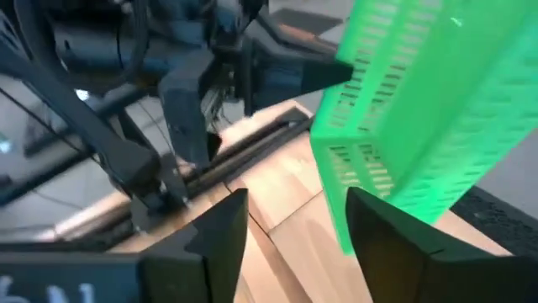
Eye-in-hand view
(1) hmm, the green basket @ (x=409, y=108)... left of my hand or right?
Solution: right
(2) Report the green basket's offset above or below the gripper's aim line in the end effector's frame. Use mm. Roughly is fine.
Solution: up by 12 mm
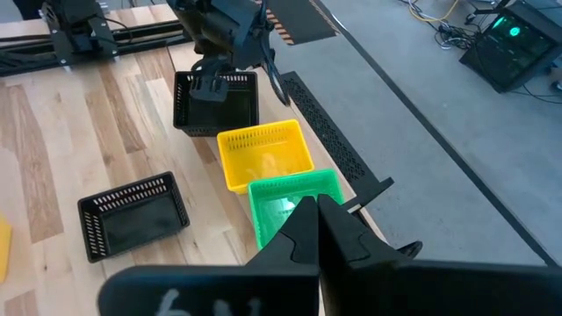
(3) hmm, the green basket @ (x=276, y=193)... left of my hand or right?
Solution: left
